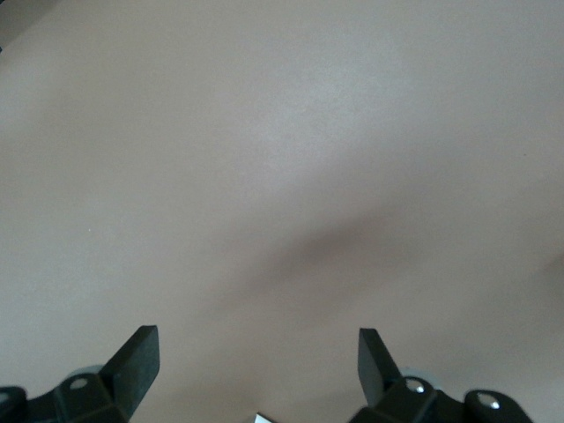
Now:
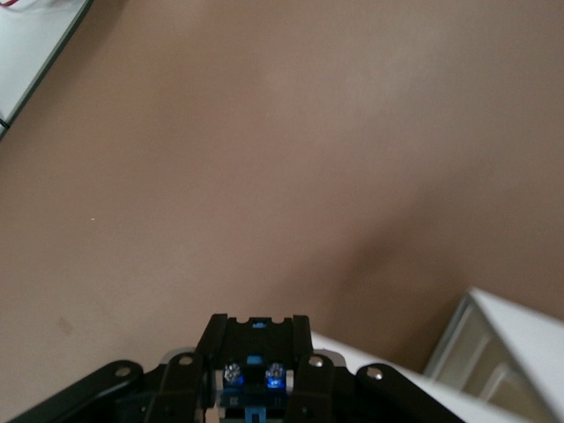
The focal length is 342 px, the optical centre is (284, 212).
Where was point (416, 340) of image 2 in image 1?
out of view
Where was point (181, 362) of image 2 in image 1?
on the gripper
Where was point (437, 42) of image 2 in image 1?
[243, 207]
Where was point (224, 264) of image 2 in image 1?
[38, 360]
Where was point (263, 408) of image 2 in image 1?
moved
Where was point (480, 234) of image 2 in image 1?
[267, 375]
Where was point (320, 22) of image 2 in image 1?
[143, 163]
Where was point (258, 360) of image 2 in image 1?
moved
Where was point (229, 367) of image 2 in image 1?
moved
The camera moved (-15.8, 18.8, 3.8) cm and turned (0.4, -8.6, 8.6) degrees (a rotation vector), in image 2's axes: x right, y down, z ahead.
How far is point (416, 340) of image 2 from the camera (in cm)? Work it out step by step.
In image 1: out of view, so can't triangulate
Depth by eye ~ 45.2 cm
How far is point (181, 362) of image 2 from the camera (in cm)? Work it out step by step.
In image 1: it moves with the camera, so can't triangulate
Depth by eye ~ 11.6 cm
